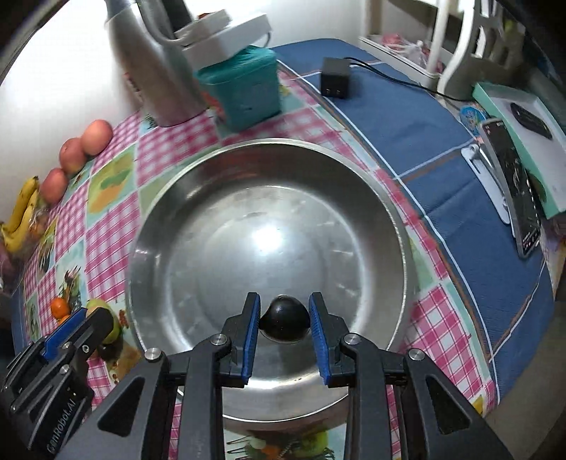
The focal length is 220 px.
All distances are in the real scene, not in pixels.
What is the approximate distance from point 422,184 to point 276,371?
21.8 cm

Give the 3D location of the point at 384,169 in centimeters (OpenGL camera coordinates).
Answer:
(10.2, 7.4, -19.1)

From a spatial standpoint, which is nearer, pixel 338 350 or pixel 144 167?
pixel 338 350

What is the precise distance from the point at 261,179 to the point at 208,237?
72 millimetres

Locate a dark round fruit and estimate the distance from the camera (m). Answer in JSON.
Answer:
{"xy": [284, 318], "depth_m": 0.107}

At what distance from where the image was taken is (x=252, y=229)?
189mm

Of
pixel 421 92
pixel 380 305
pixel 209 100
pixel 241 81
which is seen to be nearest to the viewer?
pixel 380 305

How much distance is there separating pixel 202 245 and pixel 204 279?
0.104 feet

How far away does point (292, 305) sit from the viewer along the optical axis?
0.361 ft

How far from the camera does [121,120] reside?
30.6cm

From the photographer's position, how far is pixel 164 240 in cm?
18.4

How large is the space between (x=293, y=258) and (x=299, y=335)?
0.076 meters

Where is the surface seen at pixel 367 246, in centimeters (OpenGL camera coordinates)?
(6.7, -0.2, -16.2)

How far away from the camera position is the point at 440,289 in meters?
0.149

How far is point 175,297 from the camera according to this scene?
17.6cm

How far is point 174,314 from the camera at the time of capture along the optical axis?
0.559 ft

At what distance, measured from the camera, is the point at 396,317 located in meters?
0.123

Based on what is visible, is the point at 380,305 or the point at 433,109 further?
the point at 433,109
